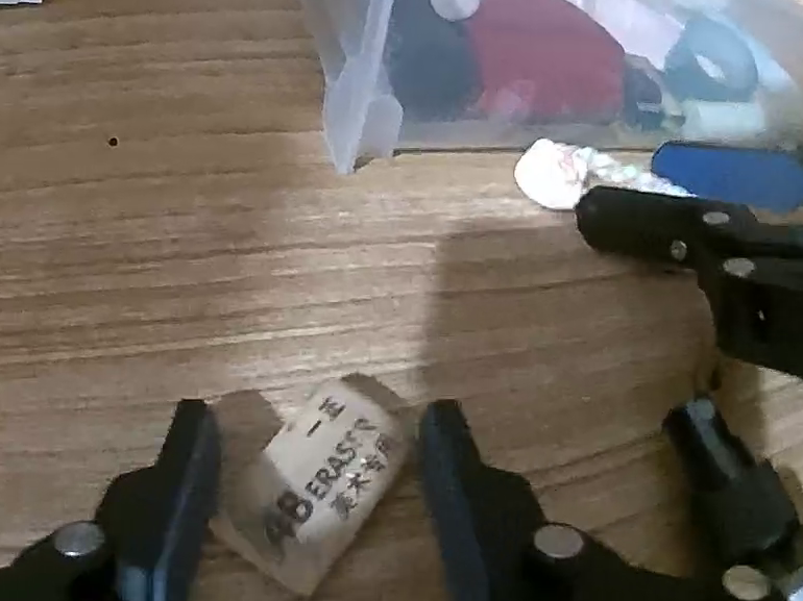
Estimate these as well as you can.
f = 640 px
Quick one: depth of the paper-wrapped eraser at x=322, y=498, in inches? I'd say 4.7 in.
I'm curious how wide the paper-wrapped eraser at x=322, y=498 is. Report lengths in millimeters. Something like 26 mm.
